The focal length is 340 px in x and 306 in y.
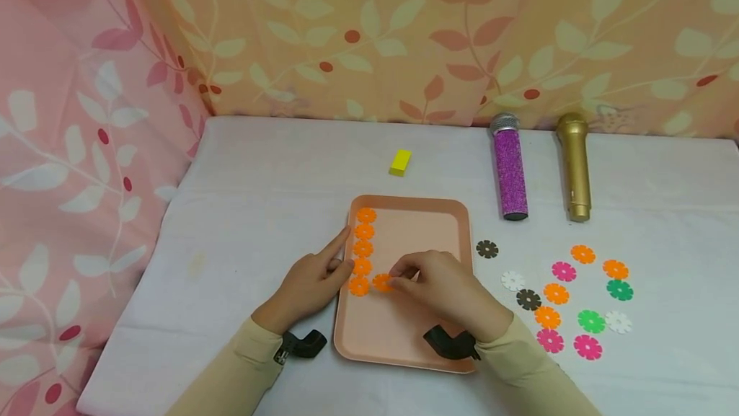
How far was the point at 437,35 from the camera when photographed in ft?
1.659

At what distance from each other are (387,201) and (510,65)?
323 millimetres

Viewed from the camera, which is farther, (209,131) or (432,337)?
(209,131)

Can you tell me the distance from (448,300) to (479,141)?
1.341ft

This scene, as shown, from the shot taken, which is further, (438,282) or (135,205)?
(135,205)

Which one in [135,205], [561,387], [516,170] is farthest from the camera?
[516,170]

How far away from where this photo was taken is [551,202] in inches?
24.00

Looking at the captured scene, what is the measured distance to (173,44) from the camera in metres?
0.546

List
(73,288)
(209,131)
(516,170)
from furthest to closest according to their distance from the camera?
(209,131) → (516,170) → (73,288)

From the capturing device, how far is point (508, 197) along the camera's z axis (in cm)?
57.5

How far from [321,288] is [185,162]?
15.07 inches

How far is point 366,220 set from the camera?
0.580 meters

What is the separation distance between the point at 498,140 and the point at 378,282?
14.50 inches

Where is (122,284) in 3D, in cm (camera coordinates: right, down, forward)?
(-37.5, 12.9, 48.5)

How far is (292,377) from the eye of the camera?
0.457m

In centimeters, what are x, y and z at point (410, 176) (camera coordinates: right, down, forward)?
(7.5, -6.5, 63.4)

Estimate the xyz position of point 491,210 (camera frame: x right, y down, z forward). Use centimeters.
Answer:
(20.7, 0.3, 60.0)

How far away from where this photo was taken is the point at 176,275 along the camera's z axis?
51.8cm

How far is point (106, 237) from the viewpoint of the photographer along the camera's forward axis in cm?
43.3

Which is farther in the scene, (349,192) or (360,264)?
(349,192)

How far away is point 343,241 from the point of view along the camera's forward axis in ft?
1.647

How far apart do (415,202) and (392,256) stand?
0.351 ft

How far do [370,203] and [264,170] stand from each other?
0.223m
